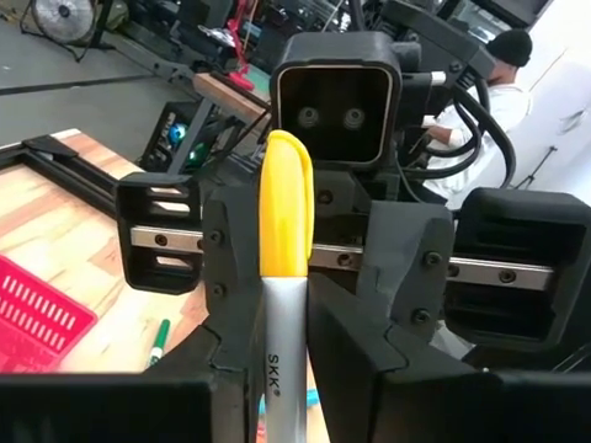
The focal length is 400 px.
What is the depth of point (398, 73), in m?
0.145
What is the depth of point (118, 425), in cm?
3.6
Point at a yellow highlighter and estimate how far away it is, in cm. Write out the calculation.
Pixel: (287, 170)
Opposite edges: (262, 286), (307, 286)
Size in the image = 307 − 262 = 45 px
True size ≈ 1.1 cm
Distance from the camera = focal length × true size ÷ size in the image = 400 × 1.1 ÷ 45 = 9.8 cm
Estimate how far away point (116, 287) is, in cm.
48.2
